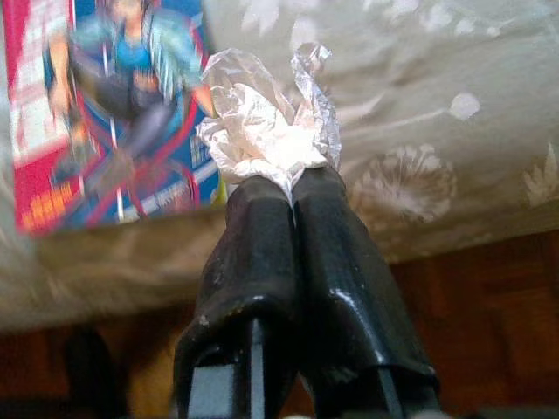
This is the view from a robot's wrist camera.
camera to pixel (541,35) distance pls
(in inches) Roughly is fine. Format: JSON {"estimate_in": 10}
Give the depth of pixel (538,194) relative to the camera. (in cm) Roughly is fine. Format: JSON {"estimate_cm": 29}
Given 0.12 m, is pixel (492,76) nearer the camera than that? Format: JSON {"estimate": false}
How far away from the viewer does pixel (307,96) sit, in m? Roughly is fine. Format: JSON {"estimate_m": 0.12}
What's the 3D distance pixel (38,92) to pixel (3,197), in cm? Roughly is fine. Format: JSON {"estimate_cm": 7}
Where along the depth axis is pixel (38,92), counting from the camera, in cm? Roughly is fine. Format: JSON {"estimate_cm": 24}
